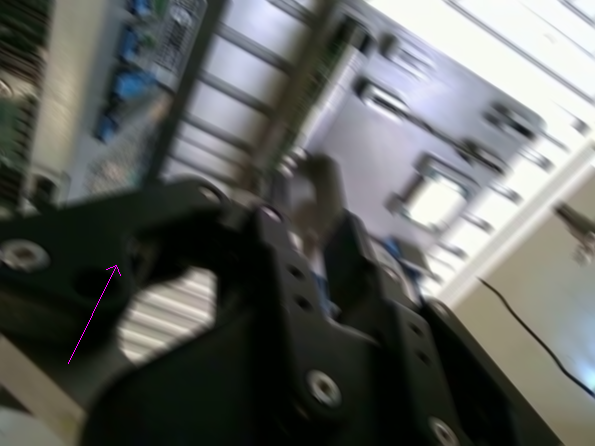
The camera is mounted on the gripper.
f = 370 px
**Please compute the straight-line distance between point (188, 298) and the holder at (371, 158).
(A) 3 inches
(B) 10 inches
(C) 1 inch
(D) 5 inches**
(B)

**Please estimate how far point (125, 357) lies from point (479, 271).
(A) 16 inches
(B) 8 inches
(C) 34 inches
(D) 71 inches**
(A)

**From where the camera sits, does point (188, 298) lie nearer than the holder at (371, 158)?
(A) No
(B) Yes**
(A)

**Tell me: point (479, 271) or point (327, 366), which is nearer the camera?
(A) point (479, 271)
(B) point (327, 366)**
(B)

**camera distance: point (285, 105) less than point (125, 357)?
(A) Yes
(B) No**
(B)

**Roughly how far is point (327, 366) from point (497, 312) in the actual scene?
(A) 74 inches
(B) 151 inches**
(A)

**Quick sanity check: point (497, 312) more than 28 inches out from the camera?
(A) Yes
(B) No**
(A)

